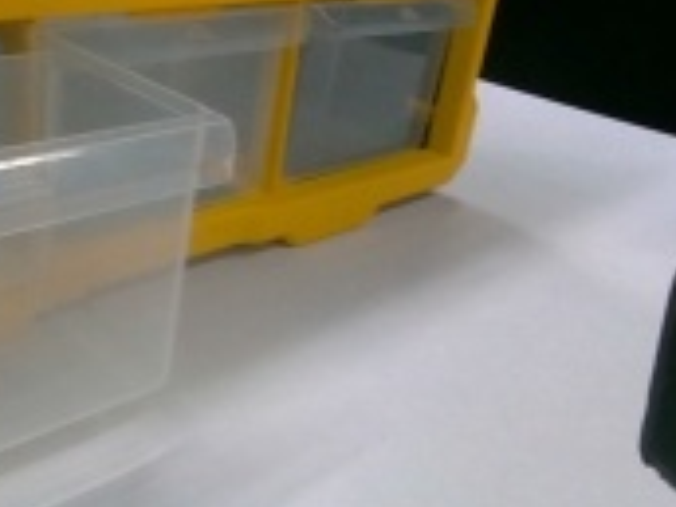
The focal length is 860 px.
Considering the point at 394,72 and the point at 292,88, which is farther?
the point at 394,72

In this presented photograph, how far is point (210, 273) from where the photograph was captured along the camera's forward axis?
1.139ft

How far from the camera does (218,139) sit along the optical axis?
201mm

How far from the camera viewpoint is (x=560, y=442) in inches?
11.47

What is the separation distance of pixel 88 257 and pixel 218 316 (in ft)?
0.433

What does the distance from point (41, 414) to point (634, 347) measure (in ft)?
0.792

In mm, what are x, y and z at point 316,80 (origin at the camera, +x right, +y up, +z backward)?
(-11, 74, -374)

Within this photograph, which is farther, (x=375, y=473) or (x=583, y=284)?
(x=583, y=284)

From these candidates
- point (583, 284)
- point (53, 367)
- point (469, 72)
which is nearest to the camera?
point (53, 367)

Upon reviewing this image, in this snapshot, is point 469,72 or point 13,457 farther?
point 469,72

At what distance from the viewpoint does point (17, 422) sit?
19.3cm

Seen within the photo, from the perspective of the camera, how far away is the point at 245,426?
26.5 centimetres

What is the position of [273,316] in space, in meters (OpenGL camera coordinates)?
(-0.026, -0.024, -0.328)

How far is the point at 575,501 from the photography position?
268 millimetres

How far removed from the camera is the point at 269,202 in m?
0.364

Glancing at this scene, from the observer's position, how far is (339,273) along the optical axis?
36.9cm

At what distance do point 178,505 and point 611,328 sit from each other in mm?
208

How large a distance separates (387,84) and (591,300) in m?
0.133

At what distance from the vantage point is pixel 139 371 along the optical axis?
8.75 inches

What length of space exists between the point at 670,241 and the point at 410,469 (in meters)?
0.254

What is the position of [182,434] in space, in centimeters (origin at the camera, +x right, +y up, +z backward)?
(-4.7, -5.5, -25.5)

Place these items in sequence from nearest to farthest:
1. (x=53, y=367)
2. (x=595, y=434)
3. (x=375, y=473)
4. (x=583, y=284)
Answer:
(x=53, y=367)
(x=375, y=473)
(x=595, y=434)
(x=583, y=284)

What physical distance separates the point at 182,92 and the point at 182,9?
0.035 metres
